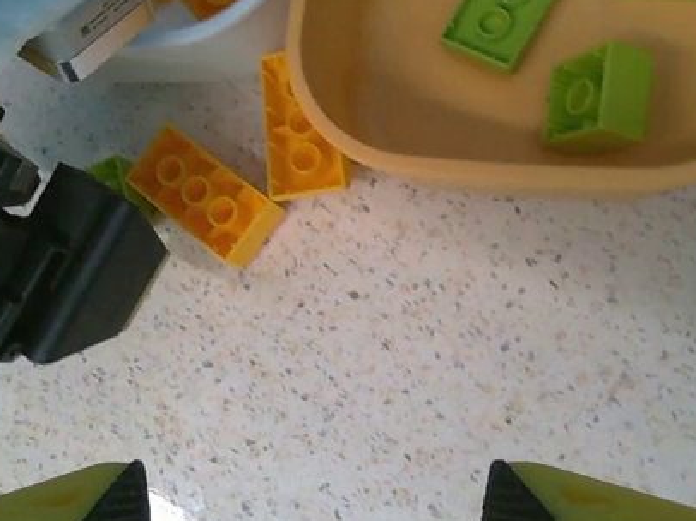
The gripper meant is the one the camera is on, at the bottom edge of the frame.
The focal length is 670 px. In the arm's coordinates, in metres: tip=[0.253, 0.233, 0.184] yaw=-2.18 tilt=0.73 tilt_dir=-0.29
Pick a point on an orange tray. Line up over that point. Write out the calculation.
Orange tray: at (511, 173)
Spot straight below the gripper: (442, 436)
Offset right in the picture ≈ 0.032 m
Offset up in the picture ≈ 0.080 m
Picture right, in the arm's axes = (cos(yaw), sin(yaw)) = (cos(-2.18), sin(-2.18)) = (-0.572, -0.820)
Picture up, in the arm's axes = (-sin(yaw), cos(yaw)) = (0.820, -0.572)
Move = offset right * picture right + offset up * picture up = 0.032 * (-0.572, -0.820) + 0.080 * (0.820, -0.572) = (0.047, -0.072) m
Target = tip + move = (0.253, 0.233) + (0.047, -0.072) = (0.300, 0.161) m
Distance to move = sqrt(0.047^2 + (-0.072)^2) = 0.086 m
Lined up already (within 0.02 m)? 0.086 >= 0.02, so no
